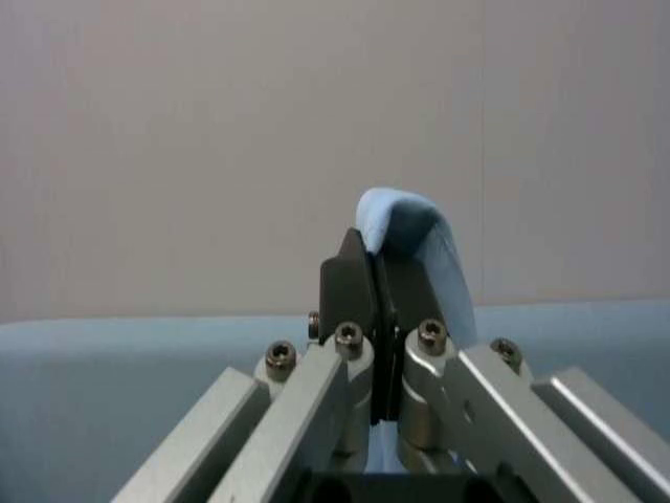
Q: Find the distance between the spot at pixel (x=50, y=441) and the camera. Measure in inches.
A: approximately 31.2 inches
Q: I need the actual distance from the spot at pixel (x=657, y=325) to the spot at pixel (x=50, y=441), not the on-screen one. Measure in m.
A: approximately 1.290 metres
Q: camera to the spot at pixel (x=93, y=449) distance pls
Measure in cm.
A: approximately 77.4 centimetres
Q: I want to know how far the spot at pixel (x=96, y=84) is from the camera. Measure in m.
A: approximately 0.741 metres
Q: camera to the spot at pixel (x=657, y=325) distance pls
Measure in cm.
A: approximately 61.2 centimetres
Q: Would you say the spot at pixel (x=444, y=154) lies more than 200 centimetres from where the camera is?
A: no
